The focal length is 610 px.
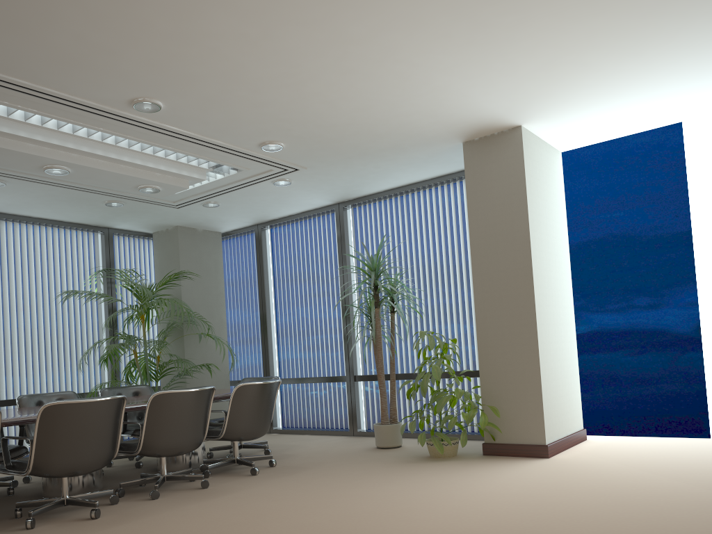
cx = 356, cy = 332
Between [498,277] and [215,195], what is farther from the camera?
[215,195]

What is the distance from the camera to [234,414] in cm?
554

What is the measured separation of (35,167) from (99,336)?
137 inches

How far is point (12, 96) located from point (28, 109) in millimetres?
205

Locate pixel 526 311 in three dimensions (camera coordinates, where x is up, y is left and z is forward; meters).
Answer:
(0.19, -1.56, 5.62)

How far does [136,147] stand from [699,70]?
15.6ft

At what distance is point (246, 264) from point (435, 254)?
10.8ft

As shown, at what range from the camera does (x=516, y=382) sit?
5677 millimetres

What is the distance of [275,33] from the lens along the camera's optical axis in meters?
3.78

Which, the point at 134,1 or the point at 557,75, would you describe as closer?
the point at 134,1

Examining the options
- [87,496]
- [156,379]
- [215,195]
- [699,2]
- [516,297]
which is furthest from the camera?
[156,379]

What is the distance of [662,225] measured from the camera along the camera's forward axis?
29.3 metres

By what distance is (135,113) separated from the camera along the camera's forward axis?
482 cm

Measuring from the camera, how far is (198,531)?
3818 millimetres

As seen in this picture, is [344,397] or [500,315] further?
[344,397]

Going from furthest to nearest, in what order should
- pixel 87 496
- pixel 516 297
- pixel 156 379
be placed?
pixel 156 379
pixel 516 297
pixel 87 496

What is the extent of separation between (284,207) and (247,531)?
519 cm

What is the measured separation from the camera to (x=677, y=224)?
2902cm

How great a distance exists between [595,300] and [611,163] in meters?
6.73

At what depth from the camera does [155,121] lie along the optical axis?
197 inches

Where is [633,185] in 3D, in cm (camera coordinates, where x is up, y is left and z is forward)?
(713, -1344, 2974)

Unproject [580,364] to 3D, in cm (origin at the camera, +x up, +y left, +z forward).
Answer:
(-160, -1109, 3024)

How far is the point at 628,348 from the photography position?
2964cm
